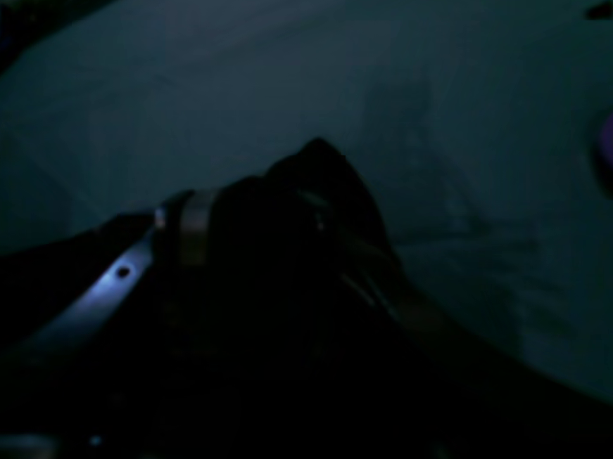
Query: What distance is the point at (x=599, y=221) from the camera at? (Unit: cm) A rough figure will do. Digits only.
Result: 22
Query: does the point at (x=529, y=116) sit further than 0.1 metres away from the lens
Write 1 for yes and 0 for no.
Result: 1
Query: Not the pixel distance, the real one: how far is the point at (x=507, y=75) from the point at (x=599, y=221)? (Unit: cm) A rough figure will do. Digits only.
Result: 11
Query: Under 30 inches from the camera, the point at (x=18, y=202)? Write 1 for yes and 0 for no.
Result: 1
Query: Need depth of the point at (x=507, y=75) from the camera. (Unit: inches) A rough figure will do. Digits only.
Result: 10
